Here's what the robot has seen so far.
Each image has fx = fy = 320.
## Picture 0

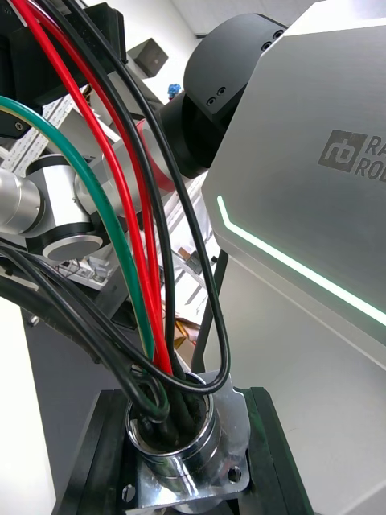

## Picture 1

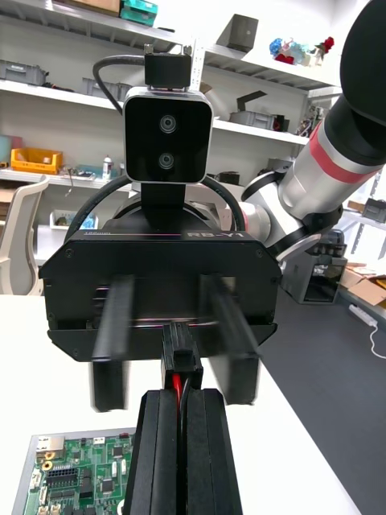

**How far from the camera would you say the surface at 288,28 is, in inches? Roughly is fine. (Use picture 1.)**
Approximately 106 in.

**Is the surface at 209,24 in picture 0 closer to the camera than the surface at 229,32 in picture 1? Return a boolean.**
False

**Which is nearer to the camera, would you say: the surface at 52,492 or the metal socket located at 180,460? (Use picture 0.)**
The metal socket located at 180,460.

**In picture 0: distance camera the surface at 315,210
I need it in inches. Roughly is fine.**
Approximately 6 in.

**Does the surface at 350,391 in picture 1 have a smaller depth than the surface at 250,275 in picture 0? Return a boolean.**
False

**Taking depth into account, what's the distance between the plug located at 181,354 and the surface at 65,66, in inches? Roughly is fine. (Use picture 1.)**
Approximately 121 in.

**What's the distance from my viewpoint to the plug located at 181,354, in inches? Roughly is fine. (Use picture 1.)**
Approximately 5 in.

